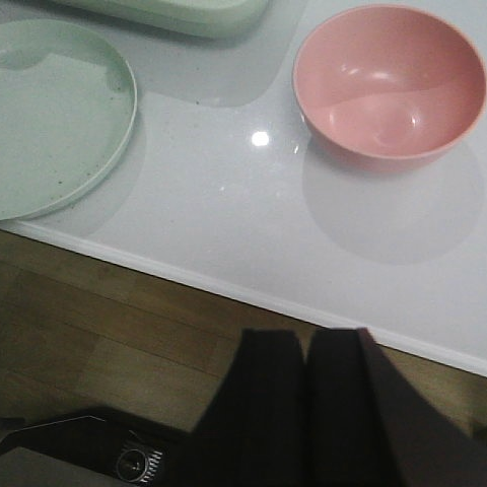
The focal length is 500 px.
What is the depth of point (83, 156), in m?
0.381
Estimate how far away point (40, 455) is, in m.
0.848
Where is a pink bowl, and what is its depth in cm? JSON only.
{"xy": [391, 86], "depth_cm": 39.0}
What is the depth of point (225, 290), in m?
0.347
